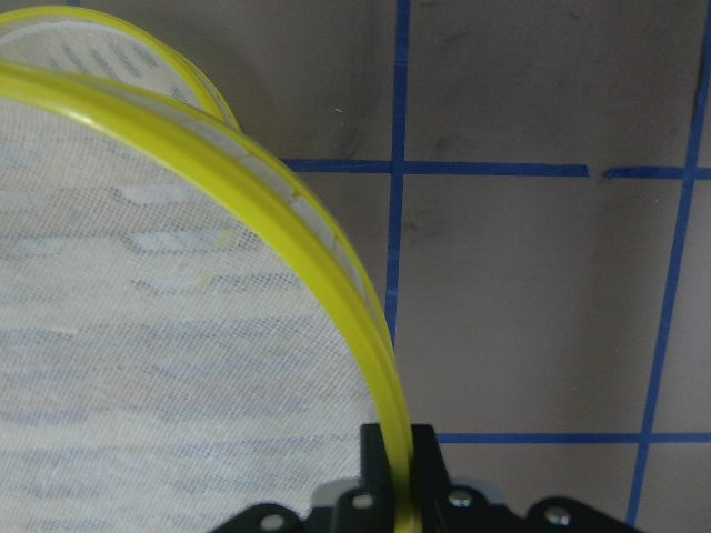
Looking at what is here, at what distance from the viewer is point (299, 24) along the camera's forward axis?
380 millimetres

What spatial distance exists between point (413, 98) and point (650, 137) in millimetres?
191

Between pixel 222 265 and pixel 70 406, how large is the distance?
0.068 metres

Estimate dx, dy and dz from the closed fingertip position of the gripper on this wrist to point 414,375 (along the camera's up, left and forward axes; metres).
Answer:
(-0.038, -0.035, 0.285)

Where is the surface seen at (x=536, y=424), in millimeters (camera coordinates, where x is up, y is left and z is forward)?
(-145, -156, 459)

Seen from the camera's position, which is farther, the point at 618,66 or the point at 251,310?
the point at 618,66

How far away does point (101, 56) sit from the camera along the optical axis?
0.351 metres

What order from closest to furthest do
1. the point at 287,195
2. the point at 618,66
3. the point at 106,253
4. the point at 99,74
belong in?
the point at 287,195 → the point at 106,253 → the point at 99,74 → the point at 618,66

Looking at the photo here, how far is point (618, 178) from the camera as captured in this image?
1.352 feet

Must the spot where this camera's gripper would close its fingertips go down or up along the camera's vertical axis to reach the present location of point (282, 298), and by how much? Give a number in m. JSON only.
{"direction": "up", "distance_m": 0.050}

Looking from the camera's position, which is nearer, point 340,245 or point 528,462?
point 340,245

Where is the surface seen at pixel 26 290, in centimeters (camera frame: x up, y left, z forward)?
(-0.8, 9.7, 14.7)

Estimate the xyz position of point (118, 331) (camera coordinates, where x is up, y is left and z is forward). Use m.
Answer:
(-0.020, 0.072, 0.151)

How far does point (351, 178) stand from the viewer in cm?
40.6

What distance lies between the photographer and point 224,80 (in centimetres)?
38.7

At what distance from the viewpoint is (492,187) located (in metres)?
0.411

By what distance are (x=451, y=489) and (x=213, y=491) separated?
88mm

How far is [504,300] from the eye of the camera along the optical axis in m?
0.432

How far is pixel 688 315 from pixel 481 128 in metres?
0.244

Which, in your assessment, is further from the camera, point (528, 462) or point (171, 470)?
point (528, 462)

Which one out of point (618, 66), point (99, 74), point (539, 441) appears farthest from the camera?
point (539, 441)

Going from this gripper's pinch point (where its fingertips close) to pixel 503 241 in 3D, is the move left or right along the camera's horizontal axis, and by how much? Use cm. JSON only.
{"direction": "right", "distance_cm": 10.5}

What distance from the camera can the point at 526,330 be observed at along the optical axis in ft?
1.440

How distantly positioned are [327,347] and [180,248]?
0.050 metres

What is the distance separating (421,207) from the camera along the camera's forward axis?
0.412 metres

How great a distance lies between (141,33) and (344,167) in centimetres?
16.5

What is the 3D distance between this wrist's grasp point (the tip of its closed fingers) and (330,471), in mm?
22
